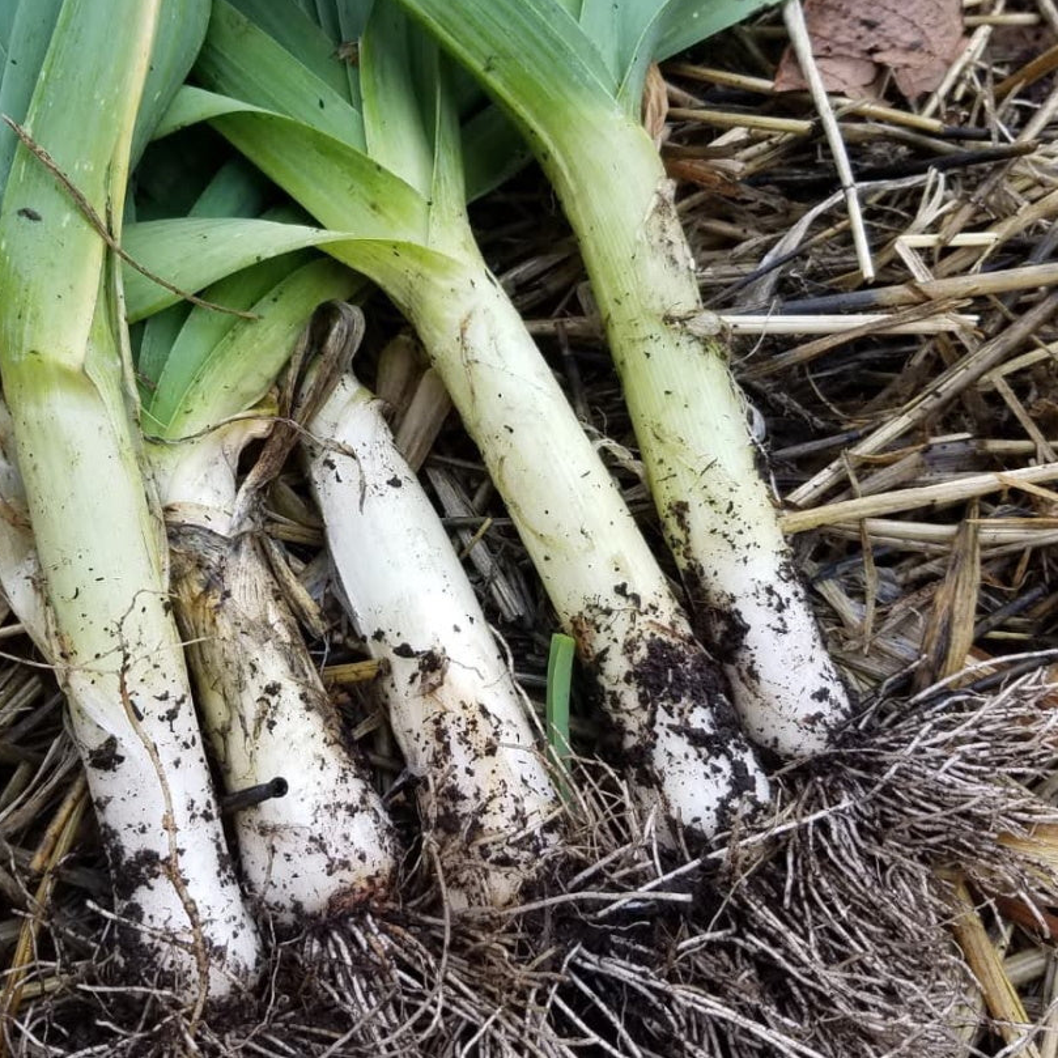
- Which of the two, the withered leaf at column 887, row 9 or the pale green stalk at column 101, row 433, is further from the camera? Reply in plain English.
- In terms of distance to the camera, between the withered leaf at column 887, row 9 and the pale green stalk at column 101, row 433 the larger belongs to the withered leaf.
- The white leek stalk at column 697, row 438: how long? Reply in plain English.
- The object referred to as the white leek stalk at column 697, row 438 is roughly 7.3 inches long.
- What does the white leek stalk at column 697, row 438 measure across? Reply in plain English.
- To fit around the white leek stalk at column 697, row 438, the fingers should spread 1.2 inches.
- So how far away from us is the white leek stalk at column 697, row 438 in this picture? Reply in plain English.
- The white leek stalk at column 697, row 438 lies at roughly 18.9 inches from the camera.
